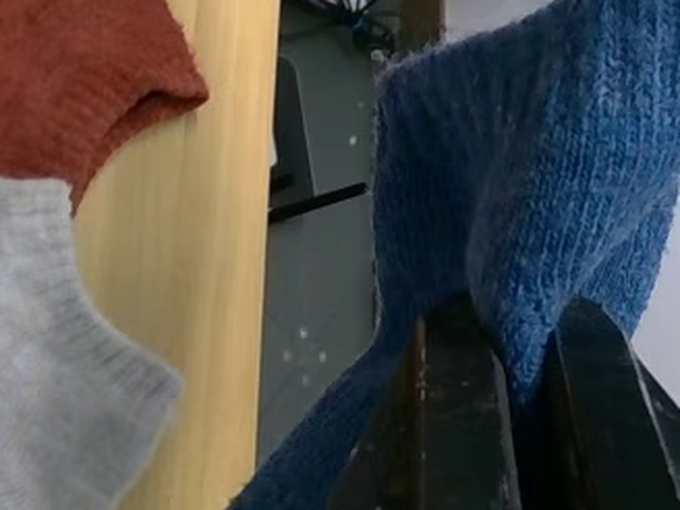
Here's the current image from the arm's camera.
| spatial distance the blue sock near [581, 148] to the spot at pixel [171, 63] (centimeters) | 20 |
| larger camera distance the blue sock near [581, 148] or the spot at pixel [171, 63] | spot at pixel [171, 63] |
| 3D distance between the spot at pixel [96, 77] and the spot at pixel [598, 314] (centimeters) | 18 |
